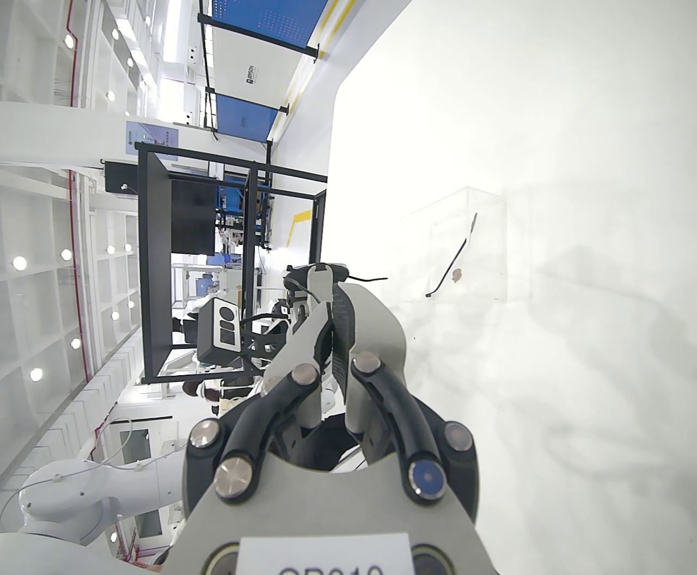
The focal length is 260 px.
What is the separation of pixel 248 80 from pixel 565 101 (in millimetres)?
4422

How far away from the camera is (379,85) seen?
0.424 m

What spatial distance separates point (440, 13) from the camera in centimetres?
28.9

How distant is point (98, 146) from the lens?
3.151 m

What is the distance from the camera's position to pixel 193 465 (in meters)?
0.064

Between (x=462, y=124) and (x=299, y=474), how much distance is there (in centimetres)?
32.5

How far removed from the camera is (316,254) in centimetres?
130.5

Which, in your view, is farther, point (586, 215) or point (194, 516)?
point (586, 215)

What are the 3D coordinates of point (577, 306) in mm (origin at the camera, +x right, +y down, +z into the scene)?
(161, 10, 168)

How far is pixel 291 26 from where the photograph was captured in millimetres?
2527

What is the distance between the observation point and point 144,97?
13.306 feet

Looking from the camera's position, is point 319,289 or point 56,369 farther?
point 56,369

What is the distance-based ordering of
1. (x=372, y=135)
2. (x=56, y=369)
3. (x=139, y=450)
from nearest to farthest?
(x=372, y=135) → (x=56, y=369) → (x=139, y=450)

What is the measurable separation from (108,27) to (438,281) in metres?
5.673

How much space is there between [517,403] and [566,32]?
0.944 feet

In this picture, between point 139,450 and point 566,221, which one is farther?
point 139,450

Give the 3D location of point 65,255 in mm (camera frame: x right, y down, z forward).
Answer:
(-3544, -474, 3253)

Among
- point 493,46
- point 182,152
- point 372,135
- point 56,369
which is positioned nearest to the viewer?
point 493,46

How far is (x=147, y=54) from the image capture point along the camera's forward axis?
3.748 metres

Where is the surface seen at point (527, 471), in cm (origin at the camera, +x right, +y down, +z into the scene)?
(14.7, 13.8, 19.3)

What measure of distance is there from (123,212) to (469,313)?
5423 millimetres

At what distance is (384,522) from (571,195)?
225mm

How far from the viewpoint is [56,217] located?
10.128ft
